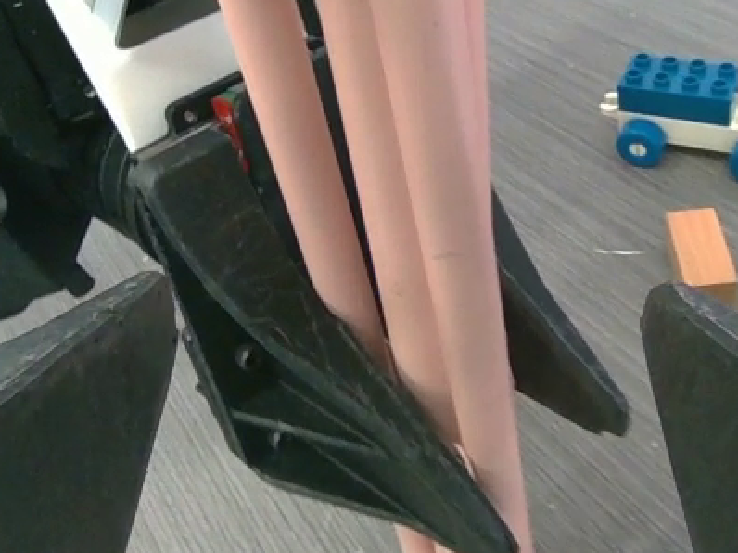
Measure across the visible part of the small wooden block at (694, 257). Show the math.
True span ≈ 2.8 cm
Opposite edges: (671, 261), (730, 251)
Span in the image = √((730 - 671)² + (261 - 251)²) = 60 px
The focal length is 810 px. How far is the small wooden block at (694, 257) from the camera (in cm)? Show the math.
Depth = focal length × true span / span in the image = 810 × 2.8 / 60 = 37.8 cm
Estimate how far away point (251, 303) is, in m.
0.181
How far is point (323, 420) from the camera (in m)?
0.200
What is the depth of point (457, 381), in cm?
17.2
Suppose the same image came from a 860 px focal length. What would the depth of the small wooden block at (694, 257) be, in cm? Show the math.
Depth = focal length × true span / span in the image = 860 × 2.8 / 60 = 40.1 cm
